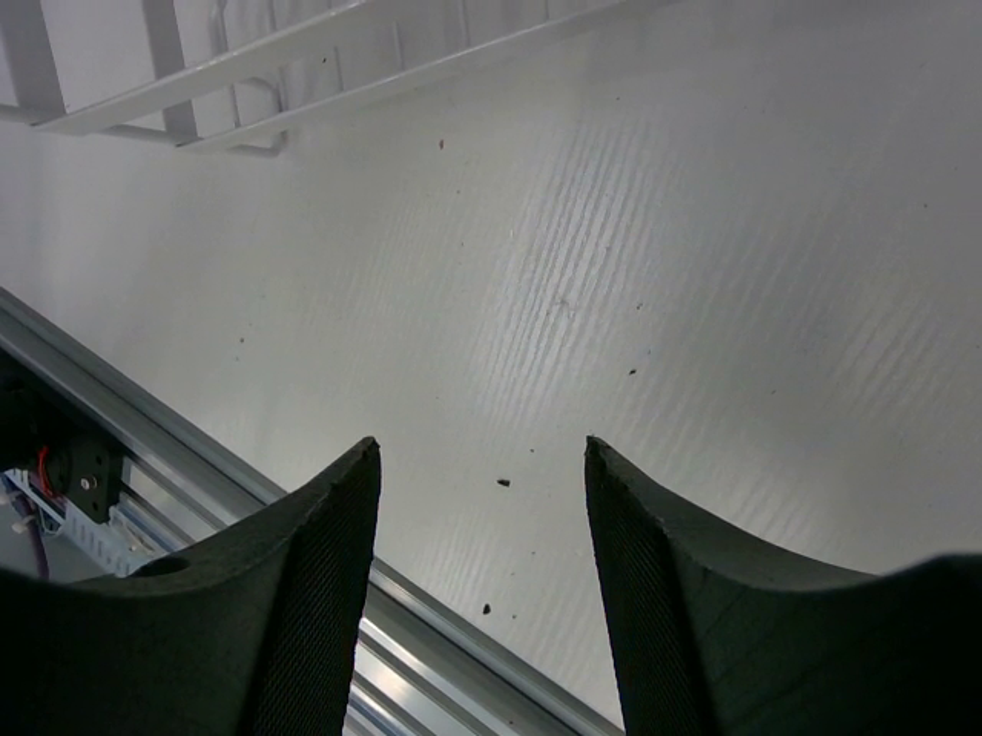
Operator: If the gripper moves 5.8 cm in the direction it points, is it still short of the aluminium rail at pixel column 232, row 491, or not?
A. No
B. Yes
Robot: B
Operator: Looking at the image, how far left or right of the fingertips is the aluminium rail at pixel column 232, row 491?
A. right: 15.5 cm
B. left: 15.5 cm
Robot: B
